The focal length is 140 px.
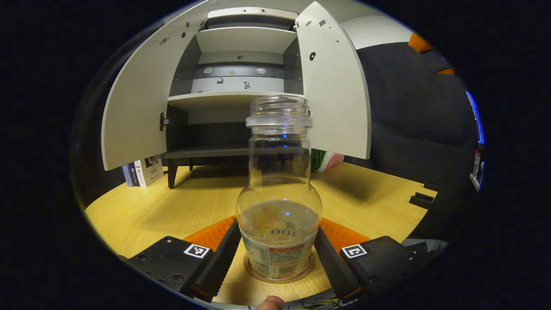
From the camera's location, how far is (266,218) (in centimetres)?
8.7

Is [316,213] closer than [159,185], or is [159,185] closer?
[316,213]

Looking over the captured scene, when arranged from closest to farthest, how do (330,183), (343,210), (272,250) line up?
(272,250) < (343,210) < (330,183)

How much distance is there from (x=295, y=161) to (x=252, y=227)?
0.210 feet

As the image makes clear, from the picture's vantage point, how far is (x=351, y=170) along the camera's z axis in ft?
1.910

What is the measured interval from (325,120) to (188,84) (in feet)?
2.060

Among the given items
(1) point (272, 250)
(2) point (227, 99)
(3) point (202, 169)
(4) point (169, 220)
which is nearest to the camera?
(1) point (272, 250)

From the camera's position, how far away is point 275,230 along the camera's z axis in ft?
0.278

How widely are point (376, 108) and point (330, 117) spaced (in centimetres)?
85.9

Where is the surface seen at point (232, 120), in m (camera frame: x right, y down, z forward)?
(-0.197, -0.178, 0.604)

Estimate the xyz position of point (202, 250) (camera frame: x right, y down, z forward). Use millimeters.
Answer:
(-49, 72, 62)

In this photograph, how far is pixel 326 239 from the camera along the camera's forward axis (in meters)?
0.089

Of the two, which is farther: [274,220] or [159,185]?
[159,185]

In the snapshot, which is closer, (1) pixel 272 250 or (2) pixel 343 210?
(1) pixel 272 250

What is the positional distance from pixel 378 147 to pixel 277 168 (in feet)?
3.121

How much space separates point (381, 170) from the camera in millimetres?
755

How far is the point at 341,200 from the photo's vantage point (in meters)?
0.326

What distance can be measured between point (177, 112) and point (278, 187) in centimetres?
52.1

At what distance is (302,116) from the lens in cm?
8.8

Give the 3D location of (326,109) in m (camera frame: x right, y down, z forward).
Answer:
(0.131, -0.133, 0.324)

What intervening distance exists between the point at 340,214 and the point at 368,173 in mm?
401

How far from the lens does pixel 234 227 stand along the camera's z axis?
0.360 feet

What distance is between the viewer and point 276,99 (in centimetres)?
8.4
